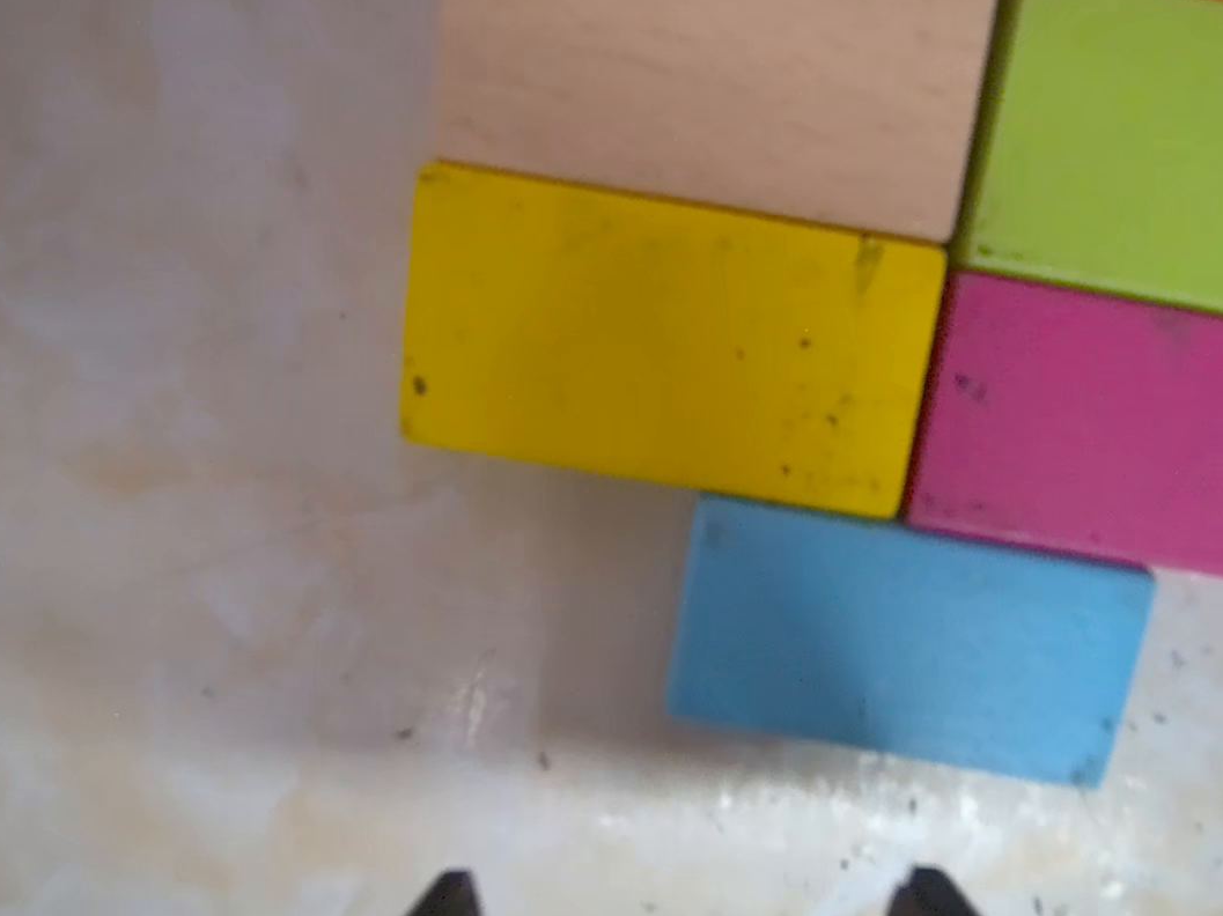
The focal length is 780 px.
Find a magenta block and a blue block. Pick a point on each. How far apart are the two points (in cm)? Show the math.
Magenta block: at (1139, 433), depth ≈ 9.2 cm
Blue block: at (876, 635), depth ≈ 9.9 cm
Offset in the image plane ≈ 3.8 cm
Depth offset = 9.9 - 9.2 = 0.7 cm
Distance = √(offset in the image plane² + depth offset²) = √(3.8² + 0.7²) = 3.9 cm
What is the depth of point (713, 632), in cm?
9.9
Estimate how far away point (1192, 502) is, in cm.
9.4
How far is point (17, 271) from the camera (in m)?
0.103
